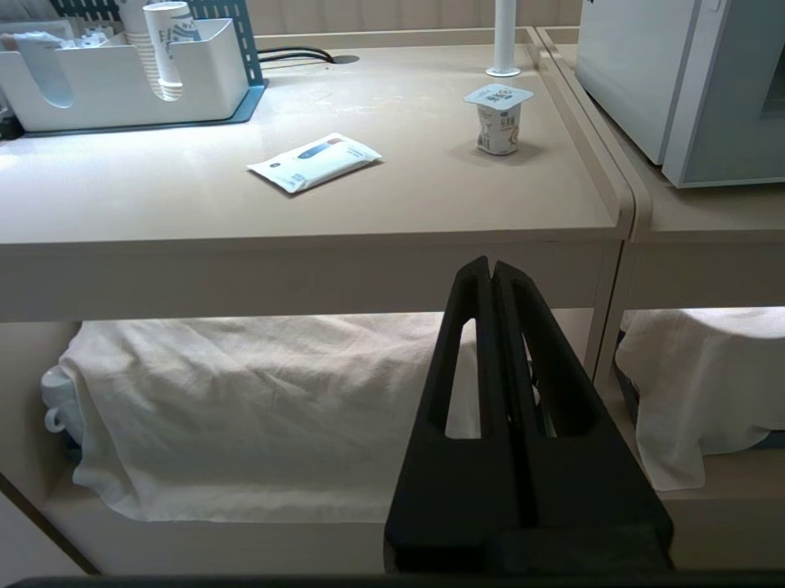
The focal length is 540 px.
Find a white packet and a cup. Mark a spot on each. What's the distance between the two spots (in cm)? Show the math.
White packet: pixel (334, 156), depth ≈ 61.3 cm
Cup: pixel (497, 99), depth ≈ 59.1 cm
Difference across the image ≈ 19.4 cm
Depth difference = 61.3 - 59.1 = 2.2 cm
Total distance = sqrt(difference across the image^2 + depth difference^2) = sqrt(19.4^2 + 2.2^2) = 19.5 cm
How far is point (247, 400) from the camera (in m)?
0.807
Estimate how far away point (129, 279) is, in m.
0.523
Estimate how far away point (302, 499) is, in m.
0.826
